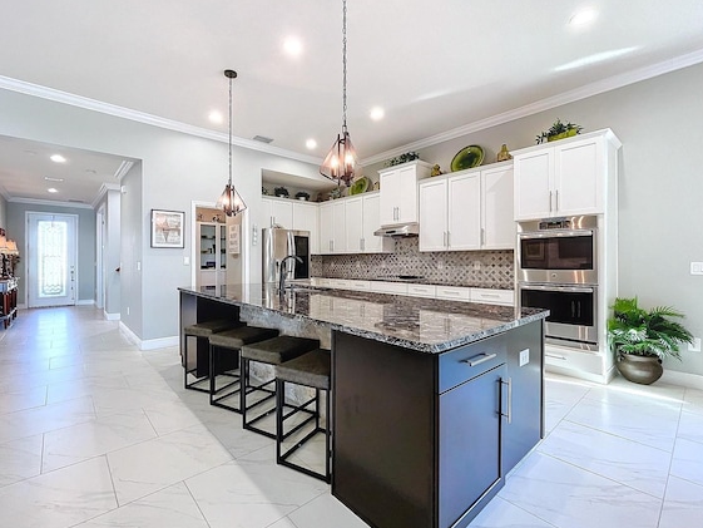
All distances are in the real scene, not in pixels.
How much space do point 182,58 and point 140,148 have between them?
5.77ft

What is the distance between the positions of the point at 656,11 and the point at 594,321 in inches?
98.6

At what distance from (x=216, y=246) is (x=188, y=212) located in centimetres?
94

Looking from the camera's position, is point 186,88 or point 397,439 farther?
point 186,88

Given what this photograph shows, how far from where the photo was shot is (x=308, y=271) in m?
6.88

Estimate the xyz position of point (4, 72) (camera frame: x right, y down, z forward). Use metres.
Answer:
(-3.37, -1.87, 3.33)

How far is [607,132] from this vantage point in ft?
10.5

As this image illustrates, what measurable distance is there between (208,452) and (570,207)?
11.9 feet

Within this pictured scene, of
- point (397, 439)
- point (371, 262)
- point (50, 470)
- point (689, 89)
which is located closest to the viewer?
point (397, 439)

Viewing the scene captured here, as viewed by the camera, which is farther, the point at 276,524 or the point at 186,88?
the point at 186,88

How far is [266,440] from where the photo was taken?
2.25 m

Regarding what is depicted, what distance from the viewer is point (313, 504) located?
1658 mm

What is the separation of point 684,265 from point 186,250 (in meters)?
5.59

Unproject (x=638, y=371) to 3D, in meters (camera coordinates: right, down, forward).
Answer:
(2.58, 0.97, 3.17)

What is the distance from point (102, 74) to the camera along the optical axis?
340 centimetres

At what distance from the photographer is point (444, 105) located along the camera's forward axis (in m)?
4.15

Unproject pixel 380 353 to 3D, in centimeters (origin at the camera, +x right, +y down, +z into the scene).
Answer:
(12, 36, 144)

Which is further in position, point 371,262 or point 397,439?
point 371,262

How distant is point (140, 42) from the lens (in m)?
2.88

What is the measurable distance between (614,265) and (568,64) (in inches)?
78.6

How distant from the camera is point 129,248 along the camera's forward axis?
5320 mm

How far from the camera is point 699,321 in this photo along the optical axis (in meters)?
3.10

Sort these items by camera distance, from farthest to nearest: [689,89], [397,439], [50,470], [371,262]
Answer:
[371,262]
[689,89]
[50,470]
[397,439]
